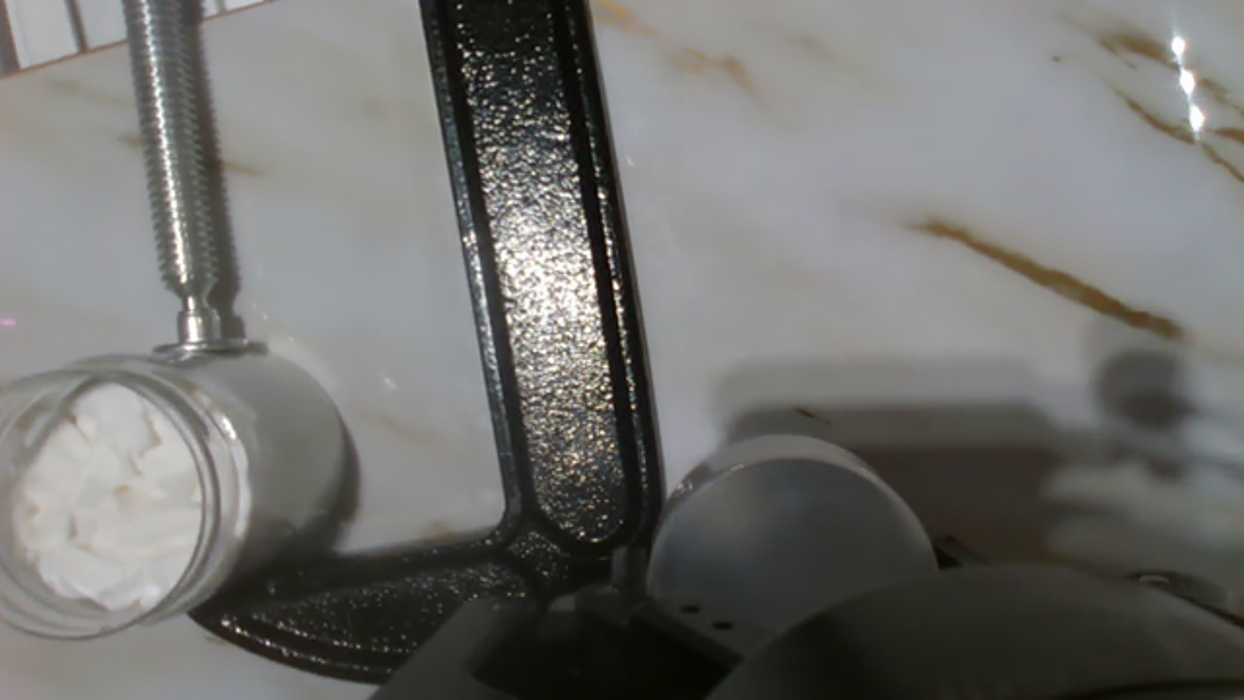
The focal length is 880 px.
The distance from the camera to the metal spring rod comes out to 26 centimeters.
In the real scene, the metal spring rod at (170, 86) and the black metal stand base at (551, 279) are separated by 12 centimeters, point to point.
